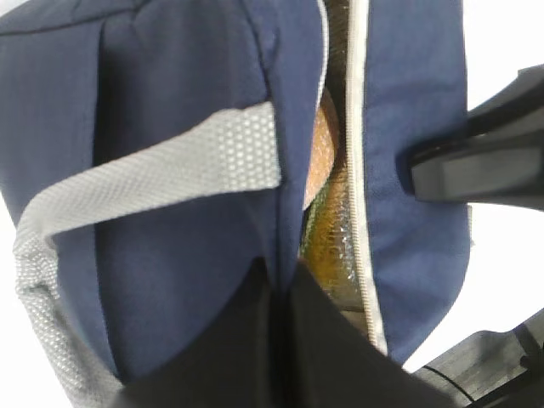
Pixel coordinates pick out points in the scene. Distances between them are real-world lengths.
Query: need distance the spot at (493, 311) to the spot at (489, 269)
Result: distance from the spot at (493, 311) to the spot at (489, 269) is roughly 4.8 centimeters
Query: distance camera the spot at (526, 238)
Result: The camera is separated from the spot at (526, 238) by 47.0 centimeters.
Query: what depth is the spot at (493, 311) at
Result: In this image, the depth of the spot at (493, 311) is roughly 45.6 centimeters.
